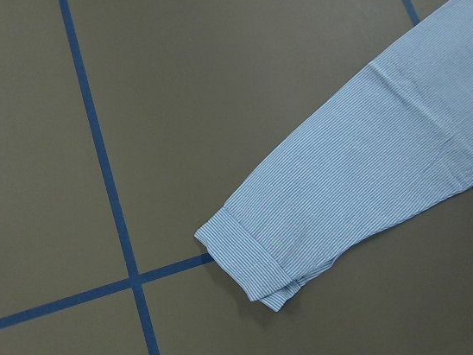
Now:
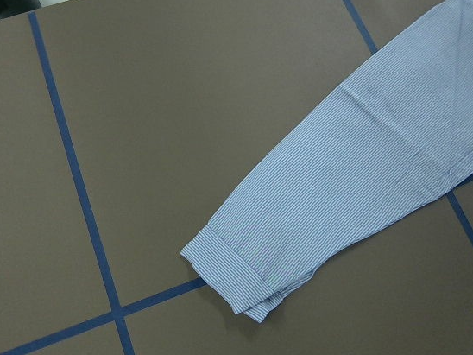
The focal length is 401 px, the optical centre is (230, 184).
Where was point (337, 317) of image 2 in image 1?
[356, 306]
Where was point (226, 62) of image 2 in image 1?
[251, 35]
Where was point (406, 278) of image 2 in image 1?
[429, 270]
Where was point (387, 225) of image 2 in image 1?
[412, 213]
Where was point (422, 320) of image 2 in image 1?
[444, 313]
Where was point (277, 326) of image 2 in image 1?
[293, 313]
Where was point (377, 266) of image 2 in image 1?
[400, 256]
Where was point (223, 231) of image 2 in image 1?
[241, 214]
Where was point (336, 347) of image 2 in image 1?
[353, 337]
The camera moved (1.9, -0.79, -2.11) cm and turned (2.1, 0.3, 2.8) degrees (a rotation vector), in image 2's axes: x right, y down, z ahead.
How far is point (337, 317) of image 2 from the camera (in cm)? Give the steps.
In image 1: (356, 306)
Lens distortion: small
Without the rotation = (356, 306) rotated by (-2.1, -0.3, -2.8) degrees = (361, 316)
Shift in x = 361 - 337 = 24 px
Pixels from centre = 361 - 230 = 131 px
Depth = (focal length · move right - pixels from centre · move ahead) / shift = (401 · 1.9 - 131 · (-2.11)) / 24 = (761.9 - (-276.41)) / 24 = 1038.31 / 24 = 43.3 cm
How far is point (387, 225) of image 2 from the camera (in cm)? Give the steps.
In image 1: (412, 213)
Lens distortion: small
Without the rotation = (412, 213) rotated by (-2.1, -0.3, -2.8) degrees = (412, 219)
Shift in x = 412 - 387 = 25 px
Pixels from centre = 412 - 230 = 182 px
Depth = (focal length · move right - pixels from centre · move ahead) / shift = (401 · 1.9 - 182 · (-2.11)) / 25 = (761.9 - (-384.02)) / 25 = 1145.92 / 25 = 45.8 cm
